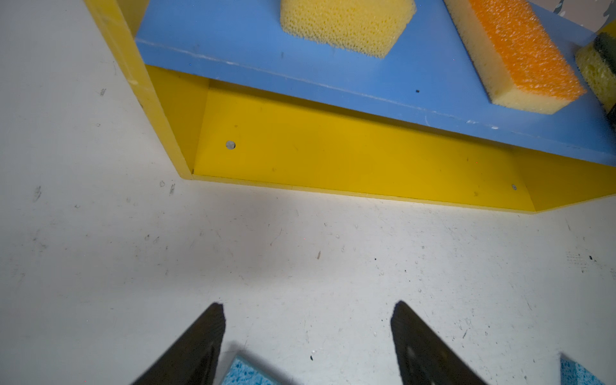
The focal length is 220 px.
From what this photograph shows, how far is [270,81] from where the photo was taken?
112 millimetres

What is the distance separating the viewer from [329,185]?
25.0 centimetres

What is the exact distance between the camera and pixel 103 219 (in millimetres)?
186

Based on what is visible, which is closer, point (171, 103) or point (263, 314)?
point (171, 103)

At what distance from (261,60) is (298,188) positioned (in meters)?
0.15

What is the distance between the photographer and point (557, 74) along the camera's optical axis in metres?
0.15

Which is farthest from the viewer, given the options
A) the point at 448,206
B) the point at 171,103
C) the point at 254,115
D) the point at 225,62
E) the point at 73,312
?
the point at 448,206

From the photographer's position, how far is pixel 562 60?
0.542ft

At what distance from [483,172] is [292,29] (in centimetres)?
35.8

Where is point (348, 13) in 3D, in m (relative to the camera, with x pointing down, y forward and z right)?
(-0.085, 0.112, 0.022)

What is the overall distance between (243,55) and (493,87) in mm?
170

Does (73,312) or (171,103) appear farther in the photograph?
(73,312)

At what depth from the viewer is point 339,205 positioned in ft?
0.84

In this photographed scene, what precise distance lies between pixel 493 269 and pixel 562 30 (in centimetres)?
28.6

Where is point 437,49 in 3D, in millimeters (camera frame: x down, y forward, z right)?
(-95, 159, 96)

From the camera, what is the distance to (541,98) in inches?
6.04

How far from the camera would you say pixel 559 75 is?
155 mm
